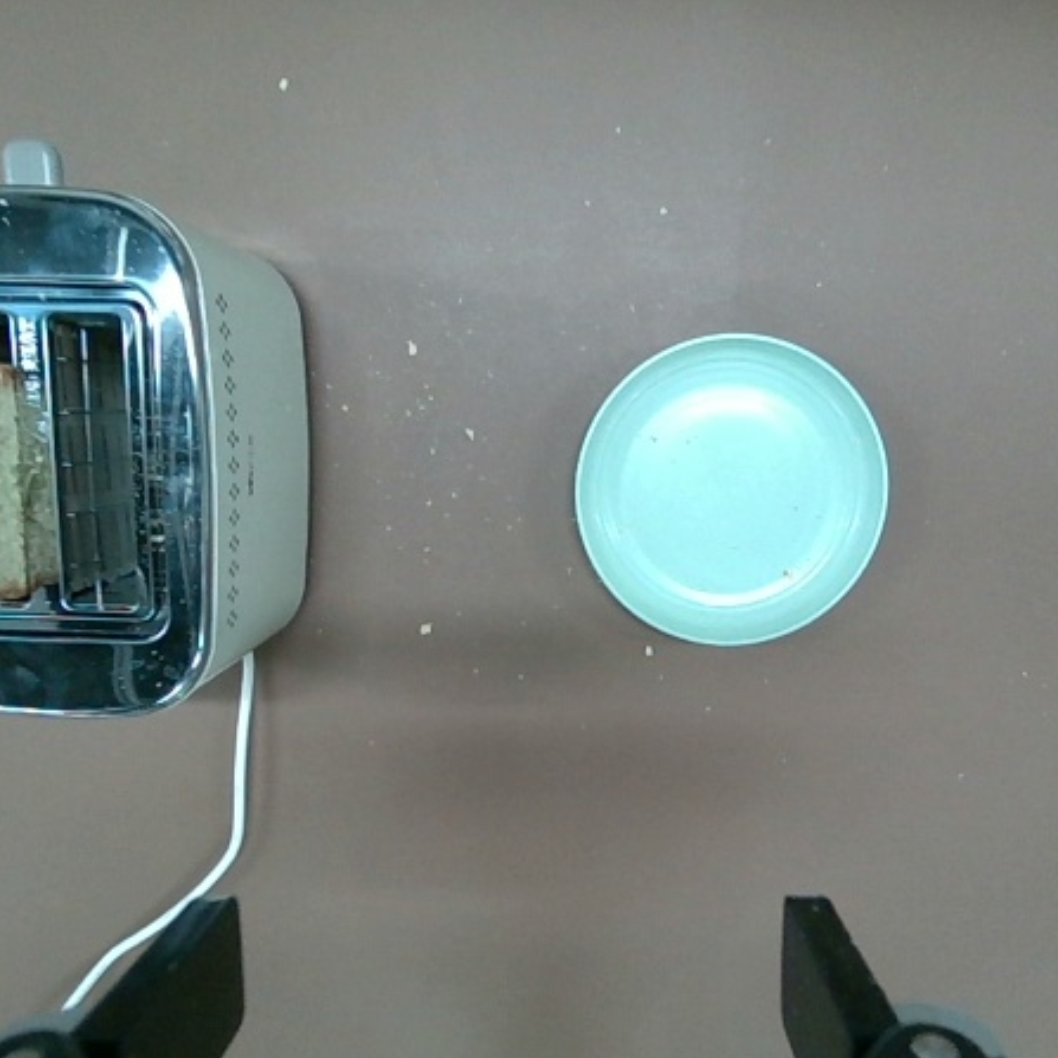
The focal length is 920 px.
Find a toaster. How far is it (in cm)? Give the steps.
Position in the image: (152, 339)
Edges: (77, 191), (112, 713)
Size in pixels = √((112 - 77)² + (713 - 191)²) = 523 px
True size ≈ 24.2 cm
Distance = focal length · true size / size in pixels = 920 · 24.2 / 523 = 42.6 cm
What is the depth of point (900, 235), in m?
0.579
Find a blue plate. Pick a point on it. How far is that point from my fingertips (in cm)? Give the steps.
Where the fingertips would meet: pixel (516, 914), depth ≈ 16.4 cm
Blue plate: pixel (732, 469), depth ≈ 59.8 cm
Ahead = object depth - fingertip depth = 59.8 - 16.4 = 43.4 cm
Right of the fingertips ≈ 11.4 cm
Down from the fingertips ≈ -12.6 cm
Distance = √(ahead² + right² + down²) = √(43.4² + 11.4² + (-12.6)²) = 46.6 cm
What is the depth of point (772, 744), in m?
0.636
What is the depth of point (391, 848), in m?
0.651
